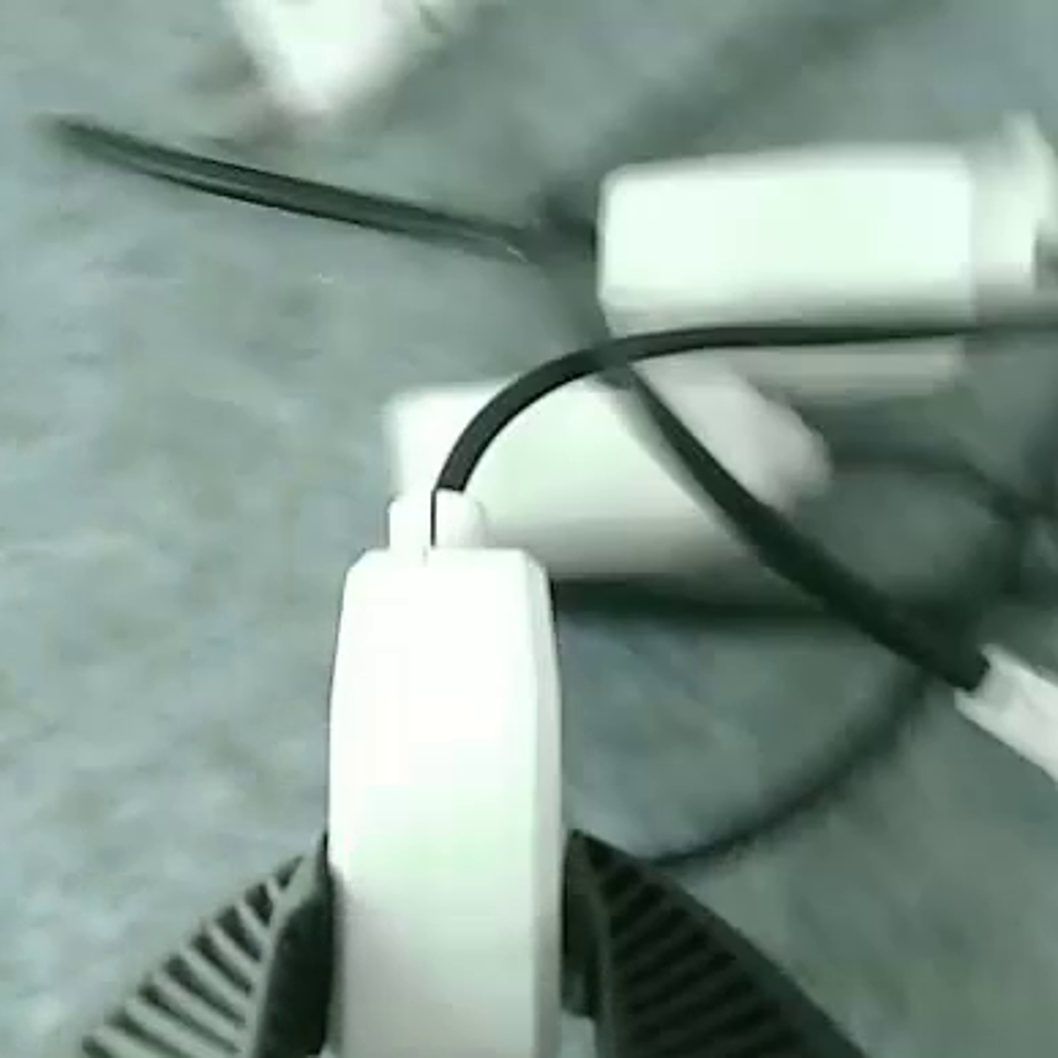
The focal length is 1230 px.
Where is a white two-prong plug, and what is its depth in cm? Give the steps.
Location: (445, 792)
Opposite edges: (328, 788), (560, 788)
Apparent span = 560 - 328 = 232 px
Real span ≈ 2.3 cm
Depth = focal length · real span / apparent span = 1230 · 2.3 / 232 = 12.2 cm
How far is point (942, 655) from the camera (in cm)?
17.9
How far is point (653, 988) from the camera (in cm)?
10.3
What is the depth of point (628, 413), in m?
0.169
